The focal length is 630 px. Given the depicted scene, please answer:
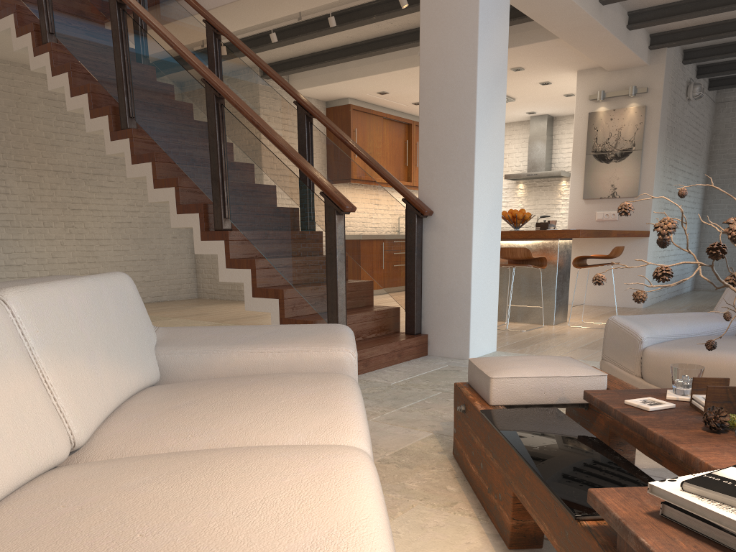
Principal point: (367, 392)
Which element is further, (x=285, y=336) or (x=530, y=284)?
(x=530, y=284)

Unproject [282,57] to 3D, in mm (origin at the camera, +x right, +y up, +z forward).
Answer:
(-1048, 4128, 7706)

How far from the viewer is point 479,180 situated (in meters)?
4.27

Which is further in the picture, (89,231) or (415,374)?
(89,231)

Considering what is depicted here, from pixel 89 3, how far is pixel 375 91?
453 centimetres

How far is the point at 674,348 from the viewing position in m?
2.48

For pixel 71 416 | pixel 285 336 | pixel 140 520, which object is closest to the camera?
pixel 140 520

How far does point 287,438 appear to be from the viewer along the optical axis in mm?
1472

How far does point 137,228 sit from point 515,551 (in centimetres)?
828

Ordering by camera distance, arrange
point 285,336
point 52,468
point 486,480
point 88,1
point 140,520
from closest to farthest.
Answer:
point 140,520 < point 52,468 < point 486,480 < point 285,336 < point 88,1

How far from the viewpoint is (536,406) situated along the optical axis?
2279 mm

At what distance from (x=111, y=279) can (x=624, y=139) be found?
23.5 feet

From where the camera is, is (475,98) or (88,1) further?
(88,1)

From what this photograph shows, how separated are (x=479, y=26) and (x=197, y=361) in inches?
125

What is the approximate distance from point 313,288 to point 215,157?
1178 mm

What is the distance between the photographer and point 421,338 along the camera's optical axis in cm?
461

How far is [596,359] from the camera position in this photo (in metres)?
4.47

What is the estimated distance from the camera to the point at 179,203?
4544mm

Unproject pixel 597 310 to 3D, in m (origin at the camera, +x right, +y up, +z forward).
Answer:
(2.73, 0.97, 7.45)

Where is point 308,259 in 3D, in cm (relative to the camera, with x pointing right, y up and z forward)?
(-38, 85, 398)

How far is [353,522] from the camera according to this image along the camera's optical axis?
3.12ft

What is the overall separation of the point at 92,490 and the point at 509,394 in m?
1.39

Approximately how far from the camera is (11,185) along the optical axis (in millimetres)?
7318
